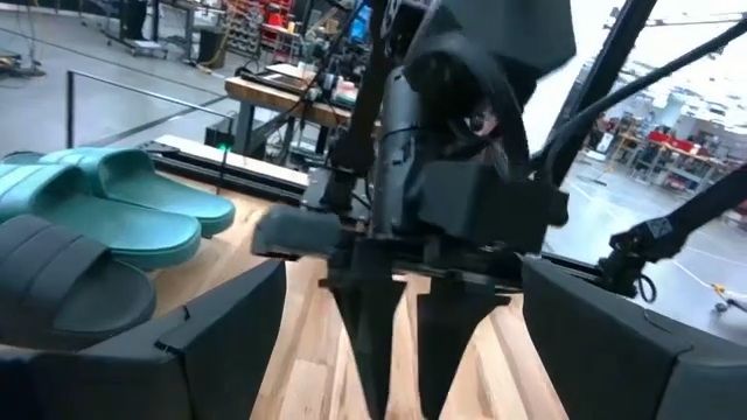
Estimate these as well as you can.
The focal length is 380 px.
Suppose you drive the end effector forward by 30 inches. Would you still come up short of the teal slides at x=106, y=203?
no
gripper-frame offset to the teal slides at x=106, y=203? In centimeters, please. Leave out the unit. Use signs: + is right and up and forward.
(-30.9, -7.6, 29.5)
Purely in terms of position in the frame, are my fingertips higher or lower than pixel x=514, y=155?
lower
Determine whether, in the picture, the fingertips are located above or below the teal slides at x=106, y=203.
below
